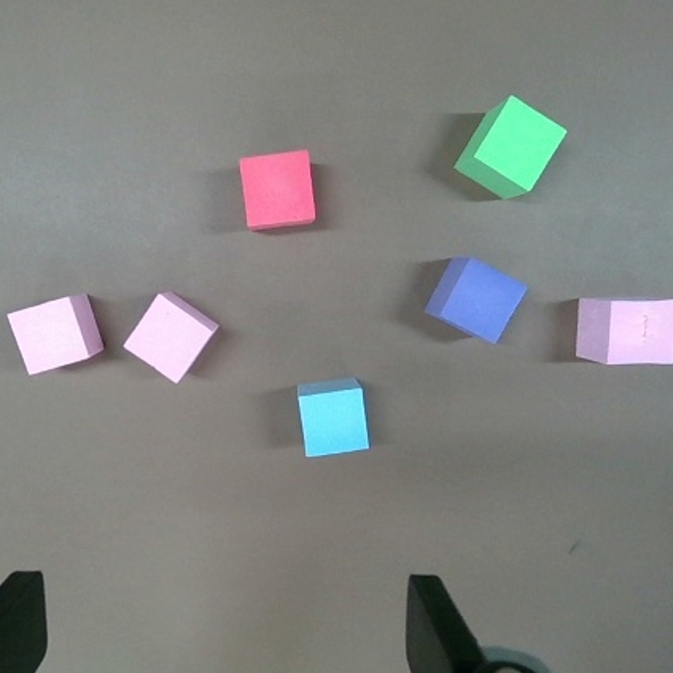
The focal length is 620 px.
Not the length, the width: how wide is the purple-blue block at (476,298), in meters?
approximately 0.073 m
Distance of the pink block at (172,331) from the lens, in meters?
approximately 0.568 m
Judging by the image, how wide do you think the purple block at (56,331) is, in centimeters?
approximately 7.3 cm
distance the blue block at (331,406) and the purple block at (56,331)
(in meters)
approximately 0.264 m
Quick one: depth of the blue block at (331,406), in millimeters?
approximately 579 mm
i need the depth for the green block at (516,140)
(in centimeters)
approximately 53.6 cm
